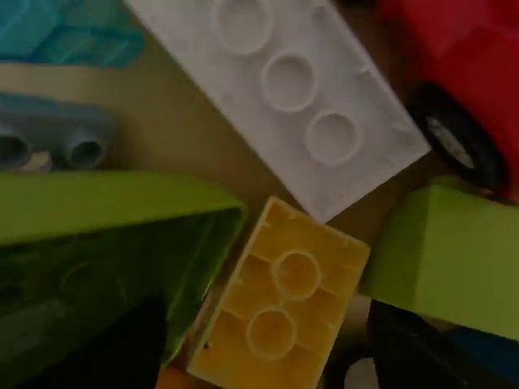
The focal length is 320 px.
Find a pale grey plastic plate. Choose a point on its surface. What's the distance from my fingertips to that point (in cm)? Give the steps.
Where the fingertips would meet: pixel (268, 312), depth ≈ 9.5 cm
Pale grey plastic plate: pixel (320, 122), depth ≈ 7.5 cm
Forward = object depth - fingertip depth = 7.5 - 9.5 = -2.0 cm
Right of the fingertips ≈ 1.2 cm
Down from the fingertips ≈ -5.2 cm
Total distance = sqrt(forward^2 + right^2 + down^2) = sqrt((-2.0)^2 + 1.2^2 + (-5.2)^2) = 5.7 cm
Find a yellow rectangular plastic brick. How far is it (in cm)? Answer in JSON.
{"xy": [296, 275], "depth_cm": 9.2}
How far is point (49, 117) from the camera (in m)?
0.072
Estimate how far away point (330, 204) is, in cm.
8.1
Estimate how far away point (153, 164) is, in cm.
9.7
